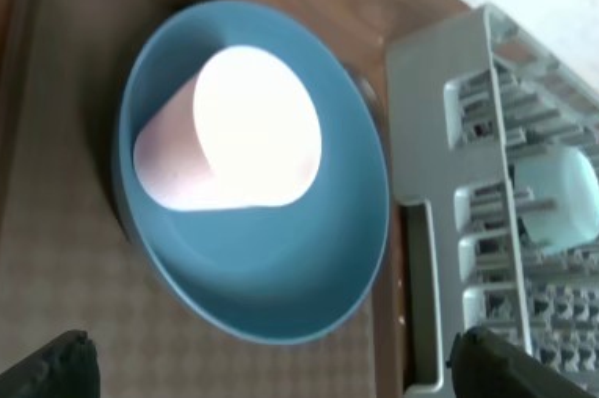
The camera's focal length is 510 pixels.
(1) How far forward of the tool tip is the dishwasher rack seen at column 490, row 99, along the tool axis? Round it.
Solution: roughly 33 cm
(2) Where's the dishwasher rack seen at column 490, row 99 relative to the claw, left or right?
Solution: right
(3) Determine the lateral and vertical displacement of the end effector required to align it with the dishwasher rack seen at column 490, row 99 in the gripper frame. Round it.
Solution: 18 cm to the right; 5 cm down
